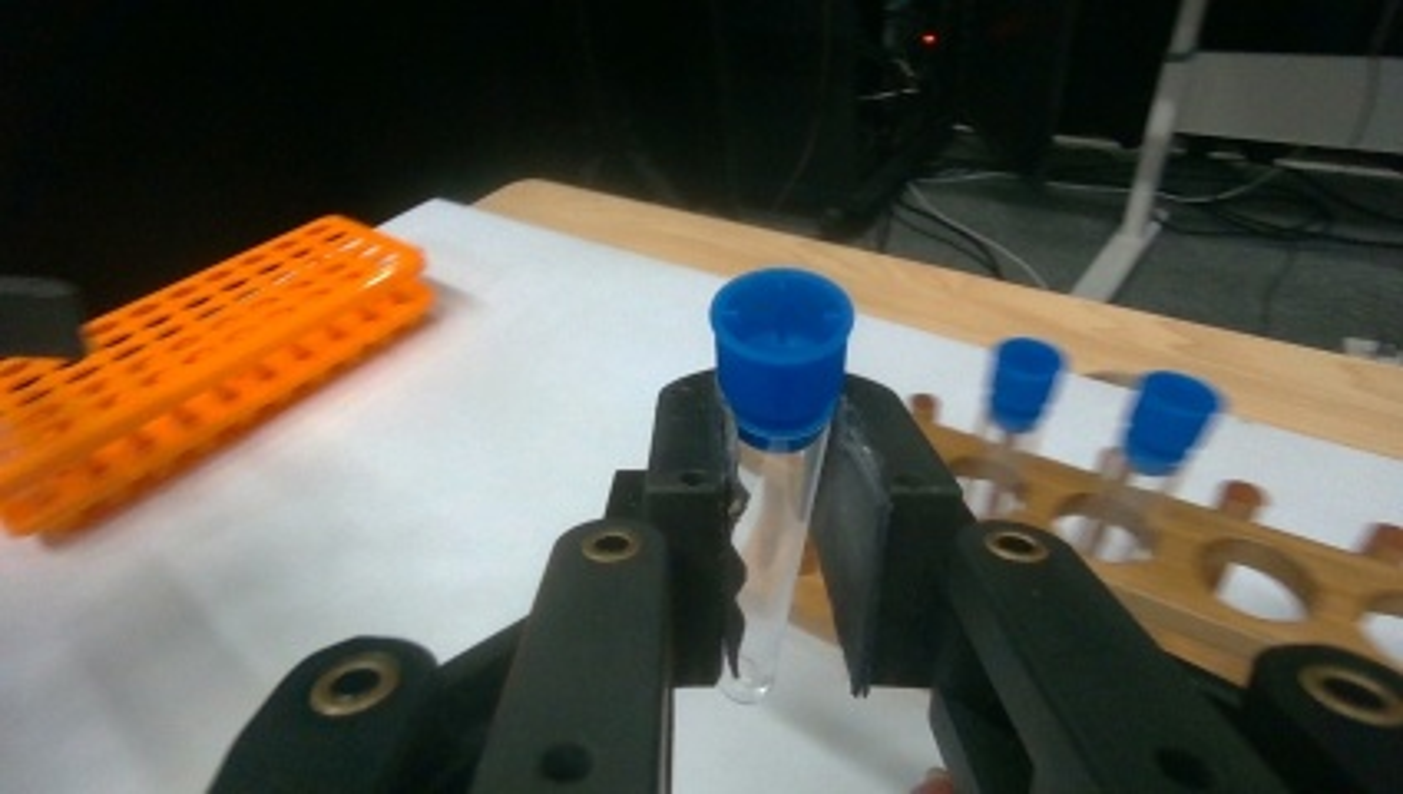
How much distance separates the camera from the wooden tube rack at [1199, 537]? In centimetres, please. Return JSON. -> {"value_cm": 16.9}
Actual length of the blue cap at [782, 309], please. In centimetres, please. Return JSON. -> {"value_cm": 1.8}
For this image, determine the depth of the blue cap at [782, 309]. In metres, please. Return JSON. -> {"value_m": 0.071}
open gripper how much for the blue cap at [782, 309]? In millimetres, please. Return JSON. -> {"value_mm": 12}
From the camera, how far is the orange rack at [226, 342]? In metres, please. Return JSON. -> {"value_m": 0.386}
